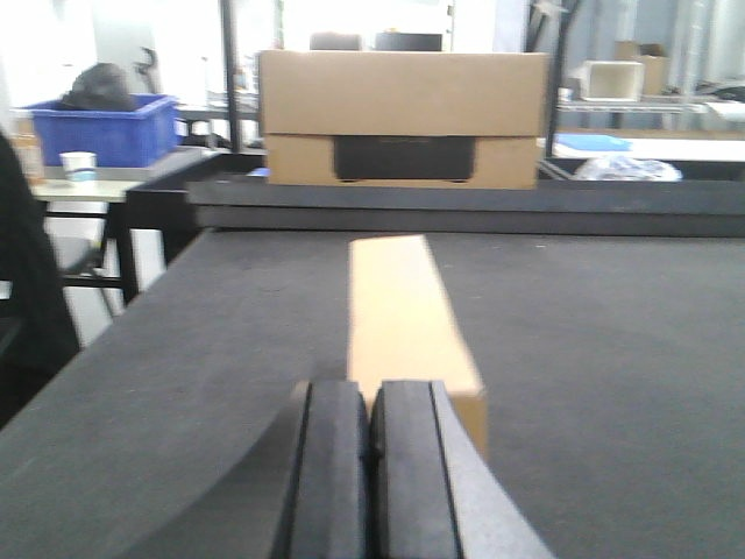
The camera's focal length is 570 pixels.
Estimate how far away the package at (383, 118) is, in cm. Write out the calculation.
Actual size ≈ 46.5 cm
Edges: (262, 117), (542, 121)
Size in pixels = √((542 - 262)² + (121 - 117)²) = 280 px
Depth = focal length · actual size / size in pixels = 570 · 46.5 / 280 = 94.7 cm
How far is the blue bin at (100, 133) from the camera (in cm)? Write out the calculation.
Actual size ≈ 39.8 cm
Edges: (40, 138), (174, 128)
Size in pixels = √((174 - 40)² + (138 - 128)²) = 134 px
Depth = focal length · actual size / size in pixels = 570 · 39.8 / 134 = 169.3 cm
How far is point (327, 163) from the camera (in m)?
0.98
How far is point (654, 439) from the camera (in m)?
0.46
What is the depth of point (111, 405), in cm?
49.7
